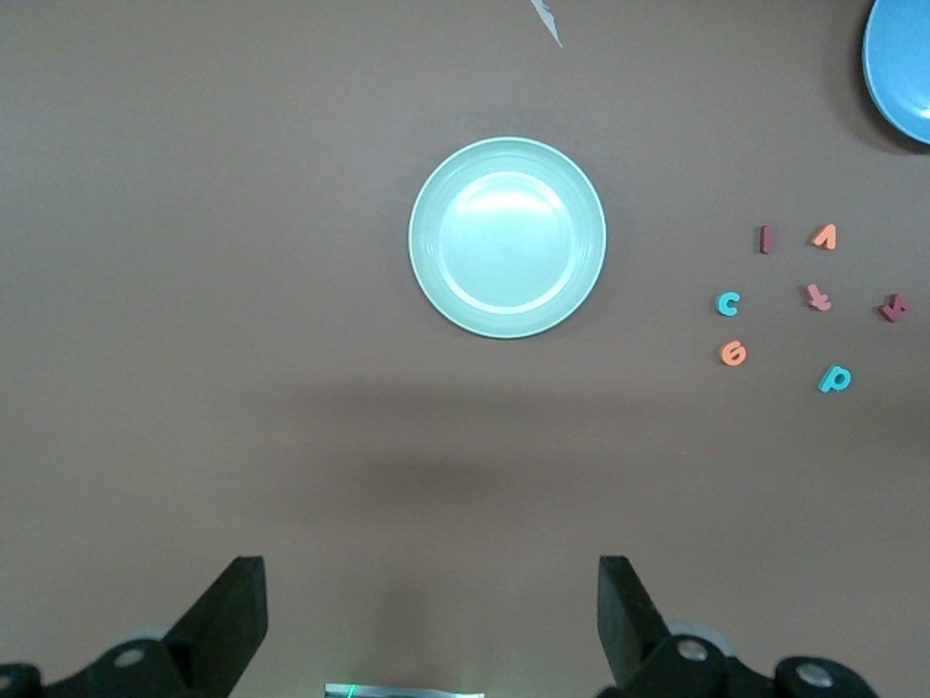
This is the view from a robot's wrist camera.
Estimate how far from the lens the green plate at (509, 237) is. 578 millimetres
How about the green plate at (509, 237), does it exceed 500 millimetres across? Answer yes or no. No
